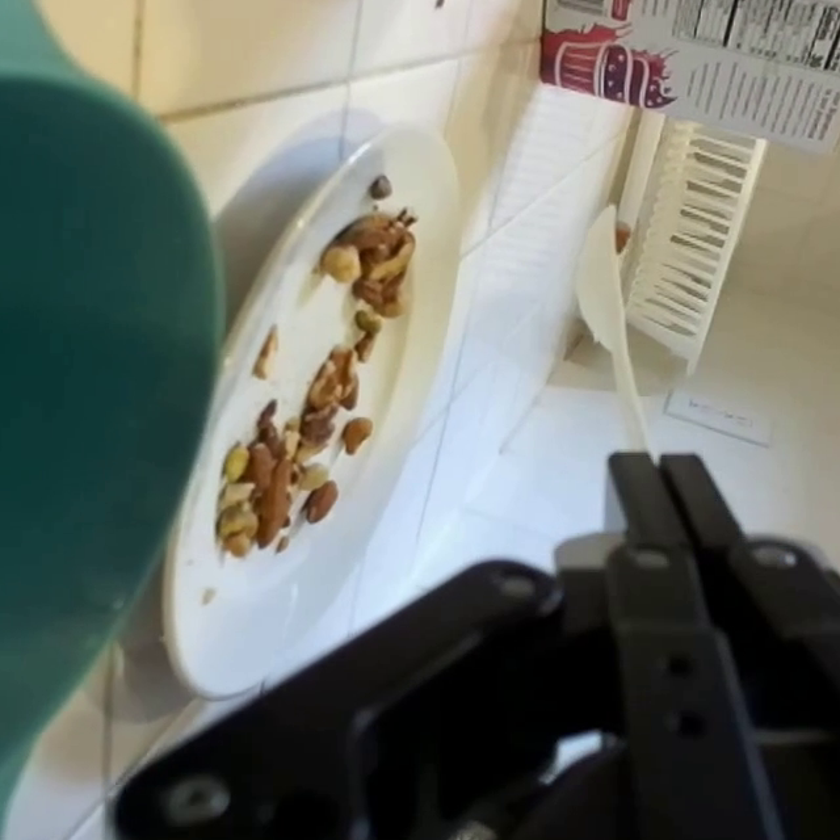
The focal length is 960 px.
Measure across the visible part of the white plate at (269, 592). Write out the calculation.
Physical size ≈ 19.9 cm
Edge pixels: (218, 696), (408, 127)
Size in pixels = √((408 − 218)² + (696 − 127)²) = 600 px
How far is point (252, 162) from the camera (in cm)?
27.2
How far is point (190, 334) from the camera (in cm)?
14.3
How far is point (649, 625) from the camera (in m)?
0.105
